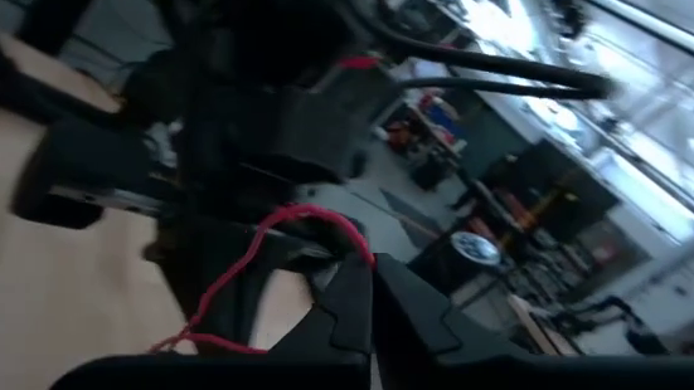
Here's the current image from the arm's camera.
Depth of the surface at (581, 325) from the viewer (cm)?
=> It's 268.1 centimetres away.
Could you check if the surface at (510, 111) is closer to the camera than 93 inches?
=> No.
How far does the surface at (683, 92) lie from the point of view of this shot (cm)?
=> Roughly 421.5 centimetres.
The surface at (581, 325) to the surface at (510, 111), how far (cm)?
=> About 354.4 centimetres, straight-line.
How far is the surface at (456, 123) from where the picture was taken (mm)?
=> Estimated at 5642 millimetres.
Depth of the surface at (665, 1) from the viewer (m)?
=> I'd estimate 2.830 metres.
